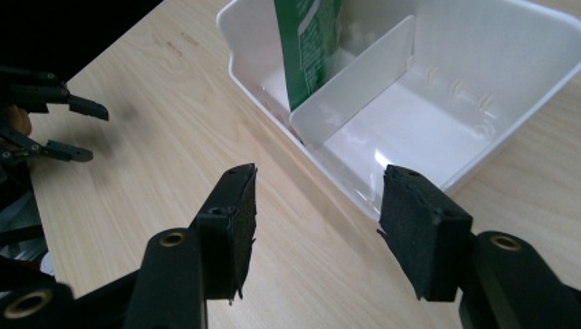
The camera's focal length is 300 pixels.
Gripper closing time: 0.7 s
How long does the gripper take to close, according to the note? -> 0.7 s
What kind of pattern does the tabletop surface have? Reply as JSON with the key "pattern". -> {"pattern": "wood grain"}
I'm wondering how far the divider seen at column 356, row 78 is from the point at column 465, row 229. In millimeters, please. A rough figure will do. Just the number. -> 191
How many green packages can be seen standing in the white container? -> There is one green package in the container.
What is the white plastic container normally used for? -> It is normally used for holding and organizing small items.
